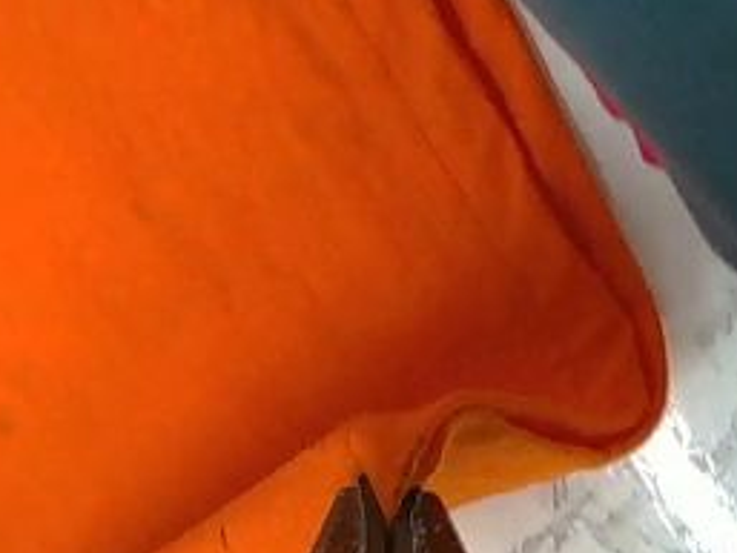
The estimated depth of the spot at pixel (534, 53) from the camera is 19.8 cm.
The photo places the spot at pixel (153, 30) at a depth of 23.7 cm.
The spot at pixel (75, 230) has a depth from the camera of 25.9 cm.
The distance between the lens and the spot at pixel (162, 399) is 25.6 cm.
Out of the spot at pixel (732, 90) and the spot at pixel (293, 534), the one further from the camera is the spot at pixel (293, 534).
